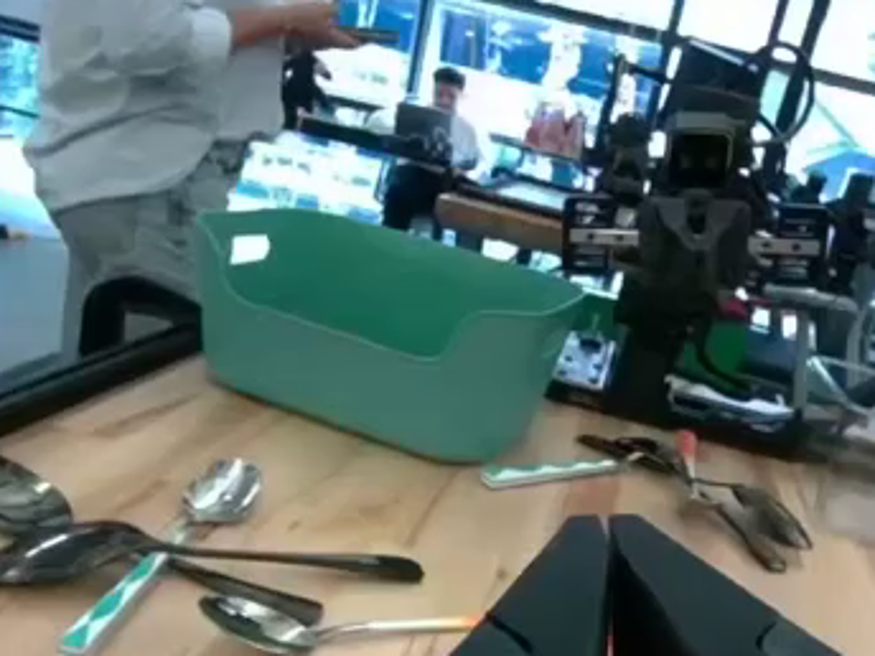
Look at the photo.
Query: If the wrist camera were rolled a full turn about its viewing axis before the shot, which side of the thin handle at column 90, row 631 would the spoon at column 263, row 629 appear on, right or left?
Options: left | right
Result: right
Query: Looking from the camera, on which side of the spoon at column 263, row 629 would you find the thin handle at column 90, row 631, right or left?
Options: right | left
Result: left
